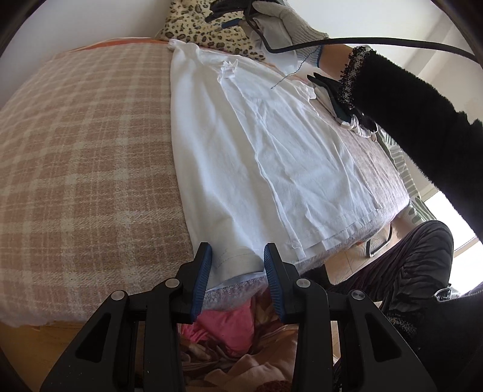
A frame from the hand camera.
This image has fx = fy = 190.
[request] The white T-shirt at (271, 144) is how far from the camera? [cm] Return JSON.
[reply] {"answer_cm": 21.7}
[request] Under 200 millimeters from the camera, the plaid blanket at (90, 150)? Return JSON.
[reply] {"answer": true}
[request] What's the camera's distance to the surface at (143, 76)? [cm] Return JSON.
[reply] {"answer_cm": 21.7}
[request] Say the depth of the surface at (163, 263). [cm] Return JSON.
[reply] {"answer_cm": 11.1}
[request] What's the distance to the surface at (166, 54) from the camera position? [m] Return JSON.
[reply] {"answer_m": 0.295}
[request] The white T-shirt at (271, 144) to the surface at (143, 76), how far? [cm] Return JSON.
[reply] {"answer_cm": 22.9}
